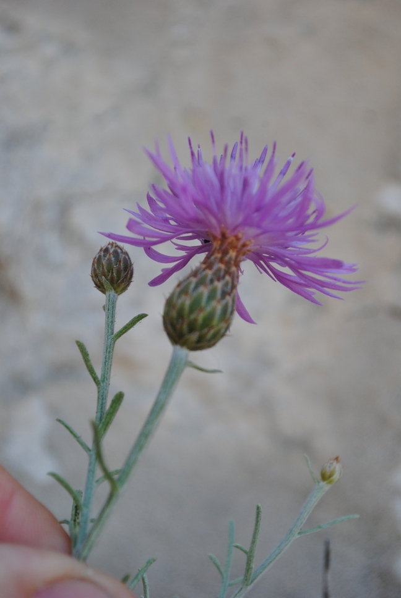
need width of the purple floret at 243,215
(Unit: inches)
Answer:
1.3 in
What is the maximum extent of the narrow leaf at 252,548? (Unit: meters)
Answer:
0.013 m
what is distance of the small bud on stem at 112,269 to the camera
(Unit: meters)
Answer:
0.135 m
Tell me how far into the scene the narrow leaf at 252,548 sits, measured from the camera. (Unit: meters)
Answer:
0.127 m
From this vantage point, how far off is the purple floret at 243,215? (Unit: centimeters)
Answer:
12.2 cm
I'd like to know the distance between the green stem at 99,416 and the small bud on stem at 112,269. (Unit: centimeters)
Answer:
2.5 cm
